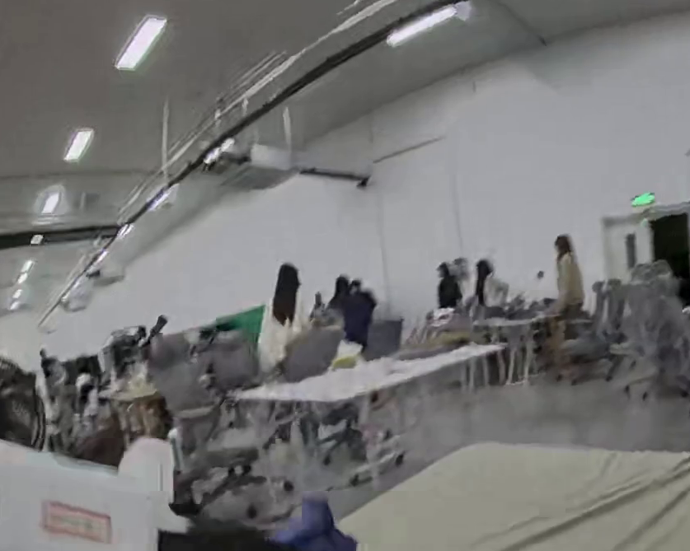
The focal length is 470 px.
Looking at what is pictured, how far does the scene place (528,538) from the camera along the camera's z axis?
0.893 m

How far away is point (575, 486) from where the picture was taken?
1110 millimetres

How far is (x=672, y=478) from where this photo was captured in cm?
97.7

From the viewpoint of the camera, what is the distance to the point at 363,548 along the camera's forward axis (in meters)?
1.051

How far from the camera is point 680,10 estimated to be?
5135 millimetres

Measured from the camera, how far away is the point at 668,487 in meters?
0.930
